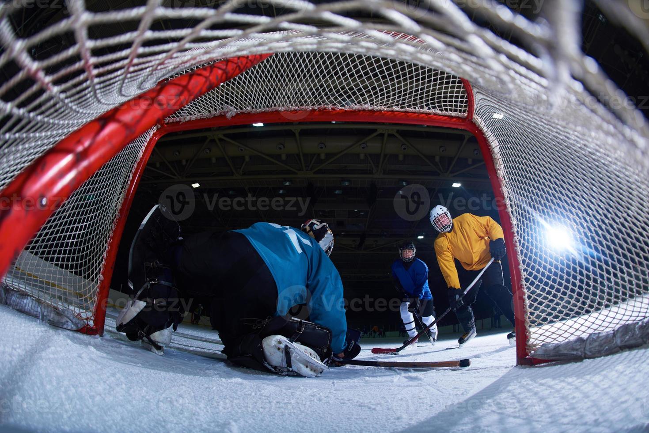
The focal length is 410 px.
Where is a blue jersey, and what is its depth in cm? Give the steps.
Pixel: (301, 276)
Opposite edges: (261, 222), (346, 343)
Span in pixels = √((346 - 261)² + (343 - 222)²) = 148 px
True span ≈ 78.9 cm
Depth = focal length · true span / span in pixels = 410 · 78.9 / 148 = 218.6 cm
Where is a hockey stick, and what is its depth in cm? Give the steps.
Pixel: (407, 364)
Opposite edges: (337, 362), (470, 364)
Span in pixels = √((470 - 337)² + (364 - 362)²) = 133 px
True span ≈ 77.3 cm
Depth = focal length · true span / span in pixels = 410 · 77.3 / 133 = 238.3 cm
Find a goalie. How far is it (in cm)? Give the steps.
Pixel: (243, 291)
Opposite edges: (130, 264), (344, 317)
Span in pixels = √((344 - 130)² + (317 - 264)²) = 220 px
True span ≈ 114.4 cm
Depth = focal length · true span / span in pixels = 410 · 114.4 / 220 = 213.2 cm
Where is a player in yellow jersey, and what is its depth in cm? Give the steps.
Pixel: (473, 259)
Opposite edges: (444, 207), (510, 341)
Span in pixels = √((510 - 444)² + (341 - 207)²) = 149 px
True span ≈ 142.8 cm
Depth = focal length · true span / span in pixels = 410 · 142.8 / 149 = 392.9 cm
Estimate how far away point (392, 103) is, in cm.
271.4
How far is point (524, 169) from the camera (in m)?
2.346
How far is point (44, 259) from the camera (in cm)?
244.2
